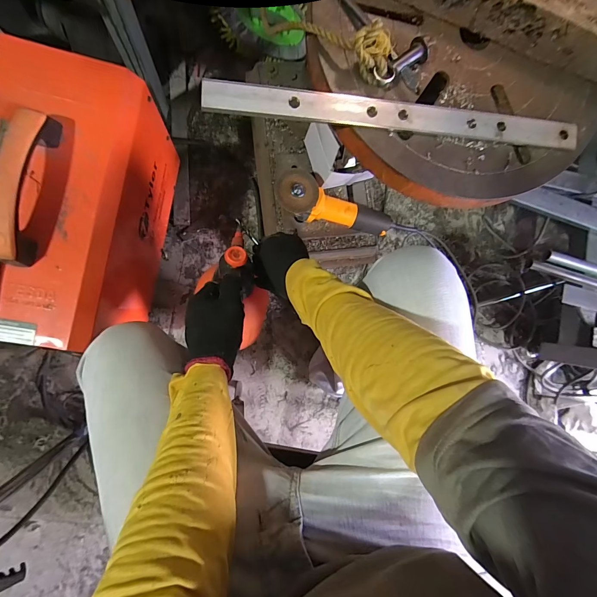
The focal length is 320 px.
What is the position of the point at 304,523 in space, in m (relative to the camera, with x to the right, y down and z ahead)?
(0.006, 0.235, 0.339)

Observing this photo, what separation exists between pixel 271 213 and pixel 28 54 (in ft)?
1.57

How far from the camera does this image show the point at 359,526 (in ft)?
1.11

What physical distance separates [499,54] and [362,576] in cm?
49.4

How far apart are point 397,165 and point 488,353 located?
877 millimetres

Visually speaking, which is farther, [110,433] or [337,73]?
[110,433]

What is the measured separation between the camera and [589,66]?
31.2 centimetres

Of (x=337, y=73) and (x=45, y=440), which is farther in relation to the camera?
(x=45, y=440)

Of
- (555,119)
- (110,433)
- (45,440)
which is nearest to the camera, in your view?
(555,119)

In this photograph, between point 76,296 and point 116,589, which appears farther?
point 76,296

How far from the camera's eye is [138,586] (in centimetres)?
24.7

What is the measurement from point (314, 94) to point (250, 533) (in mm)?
426

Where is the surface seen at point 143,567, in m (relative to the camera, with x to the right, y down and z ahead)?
(-0.122, 0.212, 0.256)

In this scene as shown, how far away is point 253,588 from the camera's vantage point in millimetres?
315

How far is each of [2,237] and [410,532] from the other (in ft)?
1.91

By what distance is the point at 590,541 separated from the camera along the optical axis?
161mm

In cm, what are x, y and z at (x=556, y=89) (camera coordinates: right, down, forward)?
(25.7, -20.9, 32.4)

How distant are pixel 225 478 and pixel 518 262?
40.95 inches

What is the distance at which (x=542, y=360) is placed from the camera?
96.7cm

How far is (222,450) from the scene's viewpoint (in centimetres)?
35.0

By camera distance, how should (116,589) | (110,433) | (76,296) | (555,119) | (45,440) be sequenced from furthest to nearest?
1. (45,440)
2. (76,296)
3. (110,433)
4. (555,119)
5. (116,589)

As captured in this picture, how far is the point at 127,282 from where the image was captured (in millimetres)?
587

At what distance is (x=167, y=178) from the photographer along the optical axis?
702mm
